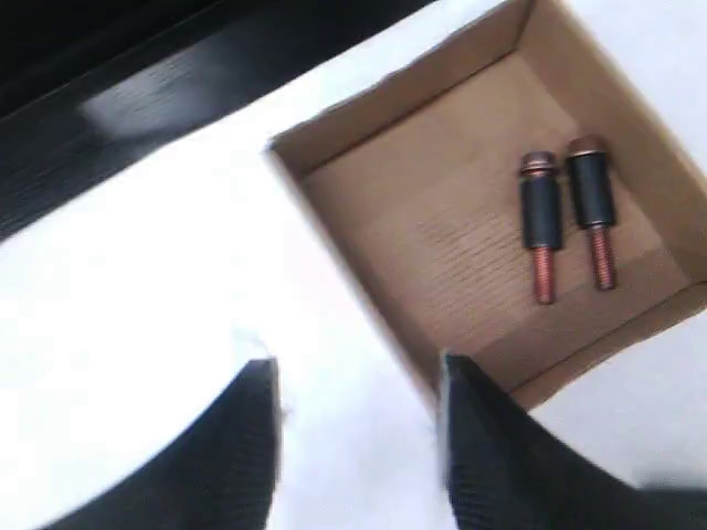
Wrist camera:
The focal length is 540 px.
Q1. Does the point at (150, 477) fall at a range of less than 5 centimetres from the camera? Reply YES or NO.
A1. NO.

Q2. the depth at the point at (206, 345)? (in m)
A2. Roughly 0.290 metres from the viewpoint.

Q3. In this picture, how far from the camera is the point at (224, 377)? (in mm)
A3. 287 millimetres, roughly.

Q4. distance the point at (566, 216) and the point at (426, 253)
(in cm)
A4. It comes to 7.4 centimetres.

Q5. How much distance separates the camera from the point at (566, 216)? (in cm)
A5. Looks like 28.2 centimetres.

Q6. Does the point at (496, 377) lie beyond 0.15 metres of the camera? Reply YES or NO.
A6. YES.

